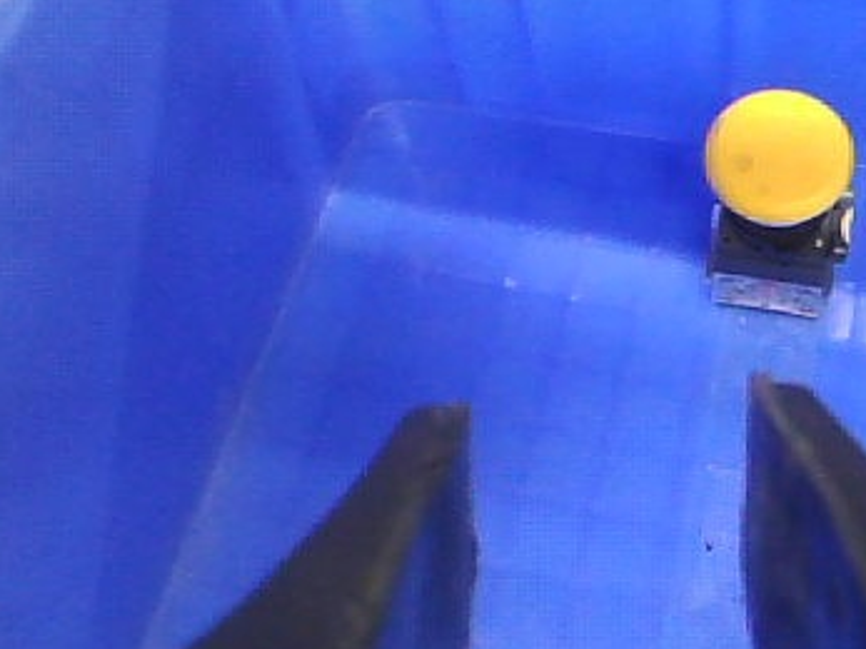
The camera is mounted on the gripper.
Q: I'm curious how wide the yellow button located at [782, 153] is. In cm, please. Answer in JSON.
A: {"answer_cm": 3.7}
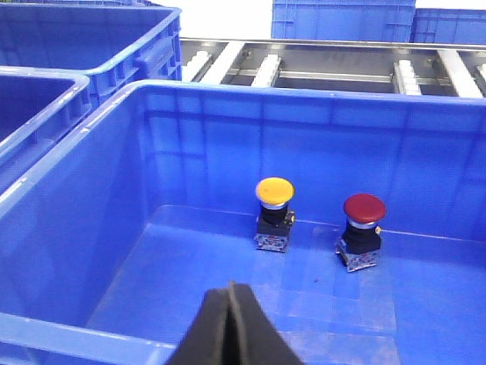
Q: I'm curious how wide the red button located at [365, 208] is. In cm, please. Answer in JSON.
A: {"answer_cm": 3.7}
